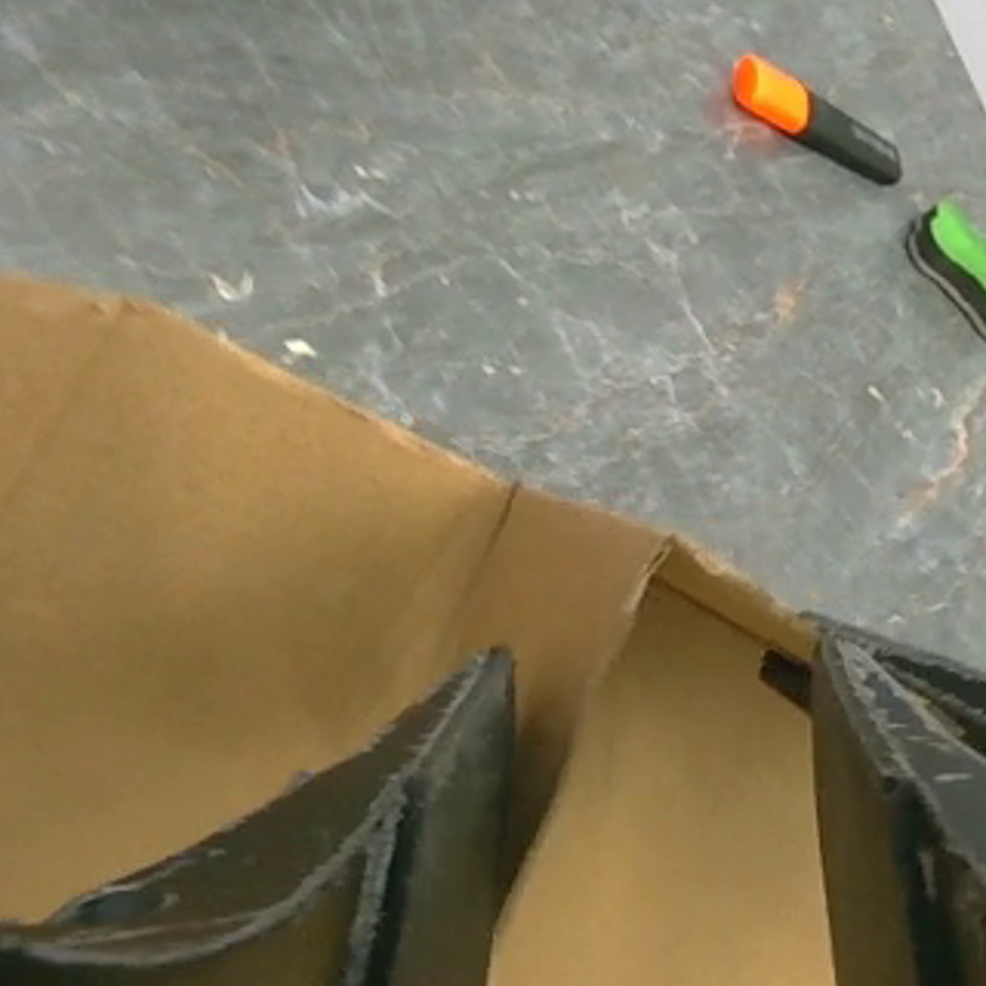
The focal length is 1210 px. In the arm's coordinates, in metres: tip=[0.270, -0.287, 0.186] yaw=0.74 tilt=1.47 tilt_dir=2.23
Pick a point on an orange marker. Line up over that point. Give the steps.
Orange marker: at (771, 93)
Where the gripper would land: (178, 938)
Error right in the picture ~ 0.170 m
Error up in the picture ~ 0.385 m
Picture right, in the arm's axes = (cos(yaw), sin(yaw)) = (cos(0.74), sin(0.74)) = (0.738, 0.674)
Picture up, in the arm's axes = (-sin(yaw), cos(yaw)) = (-0.674, 0.738)
Move = error right * picture right + error up * picture up = 0.170 * (0.738, 0.674) + 0.385 * (-0.674, 0.738) = (-0.134, 0.399) m
Goal = tip + move = (0.270, -0.287) + (-0.134, 0.399) = (0.136, 0.112) m
Length of the move = sqrt((-0.134)**2 + 0.399**2) = 0.421 m
Lined up before moving (within 0.02 m)? 0.421 >= 0.02, so no
